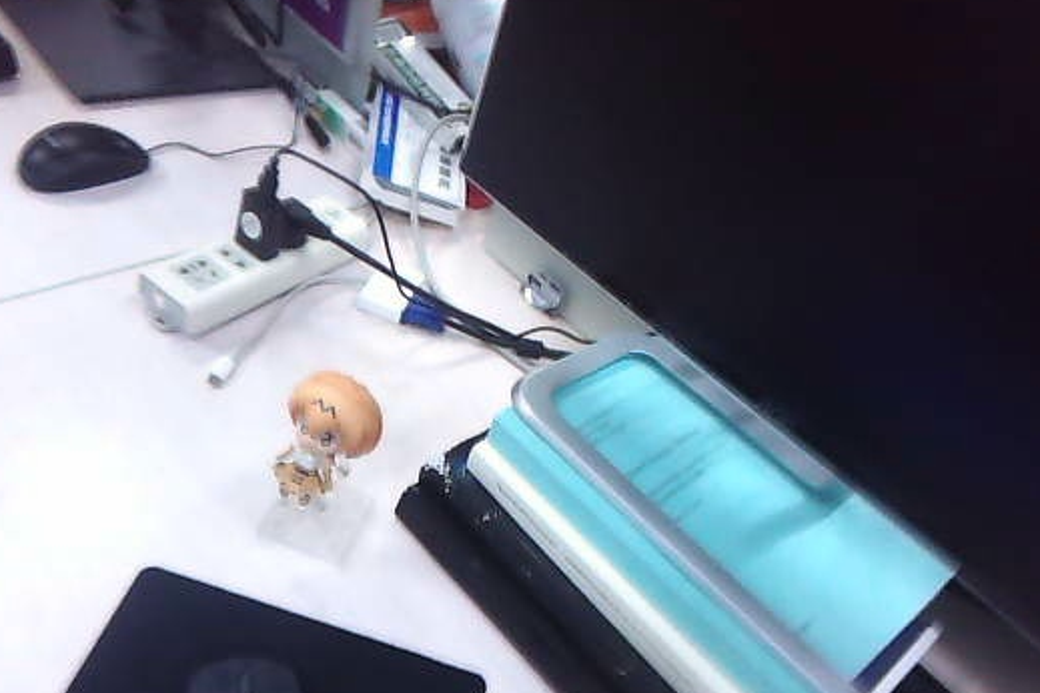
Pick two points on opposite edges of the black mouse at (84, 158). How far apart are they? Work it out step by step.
Actual span ≈ 5.6 cm
Opposite edges: (84, 123), (84, 187)
Apparent span = 187 - 123 = 64 px
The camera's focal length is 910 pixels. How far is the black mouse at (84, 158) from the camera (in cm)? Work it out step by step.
Depth = focal length × actual span / apparent span = 910 × 5.6 / 64 = 79.6 cm
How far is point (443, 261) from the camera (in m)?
0.847
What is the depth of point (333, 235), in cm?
73.5
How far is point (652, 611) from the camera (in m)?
0.534
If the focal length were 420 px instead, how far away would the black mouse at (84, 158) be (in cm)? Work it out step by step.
Depth = focal length × actual span / apparent span = 420 × 5.6 / 64 = 36.8 cm
